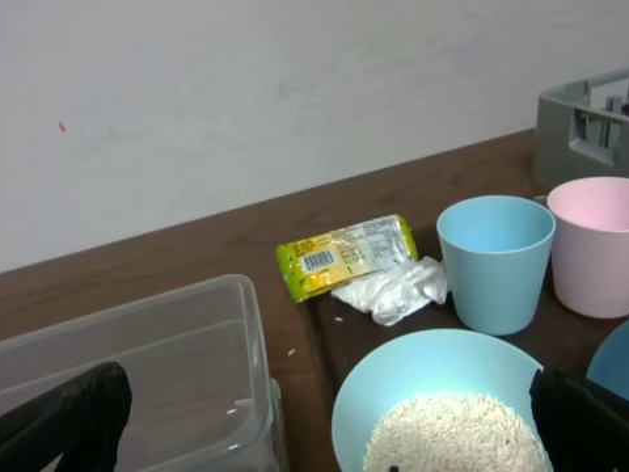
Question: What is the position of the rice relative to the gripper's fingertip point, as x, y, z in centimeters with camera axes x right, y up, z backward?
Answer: (6.4, -7.7, -14.6)

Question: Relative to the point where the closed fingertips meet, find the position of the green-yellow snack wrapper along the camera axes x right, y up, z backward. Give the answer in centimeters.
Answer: (-0.9, 1.3, -28.4)

